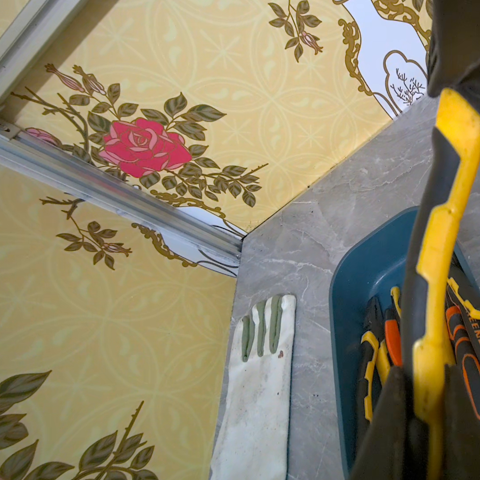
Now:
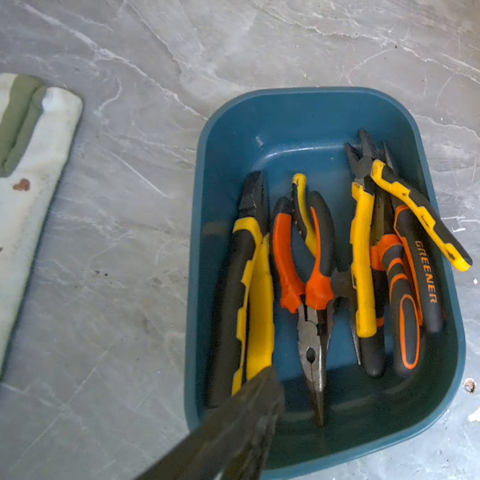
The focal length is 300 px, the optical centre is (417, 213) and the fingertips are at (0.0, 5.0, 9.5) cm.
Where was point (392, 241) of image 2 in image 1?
[452, 312]
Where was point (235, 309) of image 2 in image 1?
[362, 398]
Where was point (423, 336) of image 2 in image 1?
out of view
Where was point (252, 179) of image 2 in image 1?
[369, 304]
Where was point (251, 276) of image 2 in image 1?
[373, 372]
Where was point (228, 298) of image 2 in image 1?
[358, 391]
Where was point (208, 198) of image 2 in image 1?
[341, 328]
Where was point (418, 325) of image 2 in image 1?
out of view
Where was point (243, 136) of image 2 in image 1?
[355, 279]
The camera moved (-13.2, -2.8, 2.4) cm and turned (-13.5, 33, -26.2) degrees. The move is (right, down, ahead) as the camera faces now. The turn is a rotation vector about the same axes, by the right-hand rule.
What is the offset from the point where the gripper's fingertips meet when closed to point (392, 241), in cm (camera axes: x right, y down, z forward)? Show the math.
Same point in image 1: (452, 312)
Lens distortion: small
Corrected for the turn = (452, 312) rotated by (13.5, -33, 26.2) degrees = (239, 210)
Shift in x = 239 - 392 = -153 px
Pixels from centre = 239 - 417 = -178 px
Depth = (focal length · move right - pixels from centre · move ahead) / shift = (300 · (-13.2) - (-178) · 2.4) / (-153) = (-3960 - (-427.2)) / (-153) = -3532.8 / (-153) = 23.1 cm
Right of the camera ≈ -1.9 cm
Down from the camera ≈ 2.0 cm
From the fingertips = (right, down, depth) - fingertips = (-1.9, 2.0, 23.1) - (0.0, 5.0, 9.5) = (-1.9, -3.0, 13.6) cm
Would the fingertips close on that exact spot? no
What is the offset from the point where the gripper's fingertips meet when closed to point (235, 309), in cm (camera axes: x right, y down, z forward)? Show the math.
Same point in image 1: (362, 398)
Lens distortion: small
Corrected for the turn = (362, 398) rotated by (13.5, -33, 26.2) degrees = (64, 267)
Shift in x = 64 - 235 = -171 px
Pixels from centre = 64 - 417 = -353 px
Depth = (focal length · move right - pixels from centre · move ahead) / shift = (300 · (-13.2) - (-353) · 2.4) / (-171) = (-3960 - (-847.2)) / (-171) = -3112.8 / (-171) = 18.2 cm
Right of the camera ≈ -11.1 cm
Down from the camera ≈ 5.4 cm
From the fingertips = (right, down, depth) - fingertips = (-11.1, 5.4, 18.2) - (0.0, 5.0, 9.5) = (-11.1, 0.4, 8.7) cm
Would the fingertips close on that exact spot? no
